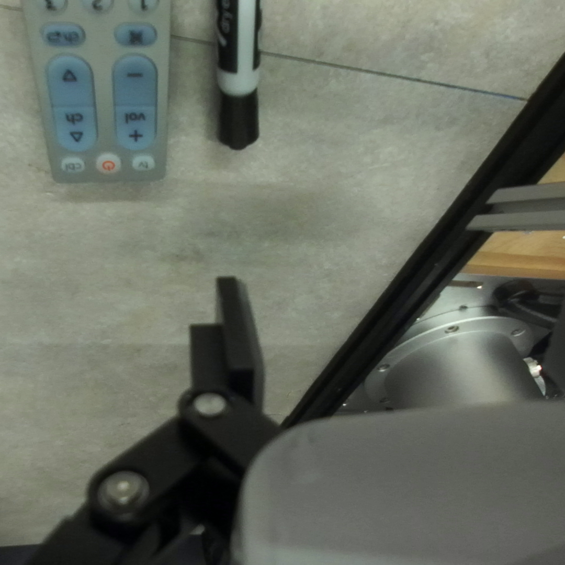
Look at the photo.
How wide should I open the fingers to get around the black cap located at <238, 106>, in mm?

16mm

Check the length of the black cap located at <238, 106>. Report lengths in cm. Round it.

2cm

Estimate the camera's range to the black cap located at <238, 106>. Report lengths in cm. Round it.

22cm

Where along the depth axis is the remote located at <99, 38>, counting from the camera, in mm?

186mm

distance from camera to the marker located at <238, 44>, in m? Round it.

0.20m

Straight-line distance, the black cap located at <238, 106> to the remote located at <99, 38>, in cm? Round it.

6cm

